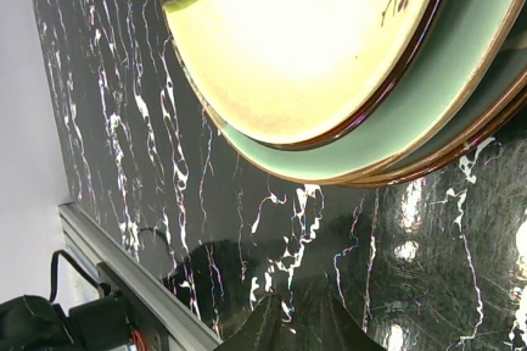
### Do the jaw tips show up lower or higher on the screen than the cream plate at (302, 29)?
Lower.

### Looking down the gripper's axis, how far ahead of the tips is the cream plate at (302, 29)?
3.2 inches.

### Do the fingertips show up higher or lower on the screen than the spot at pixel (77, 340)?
Higher.

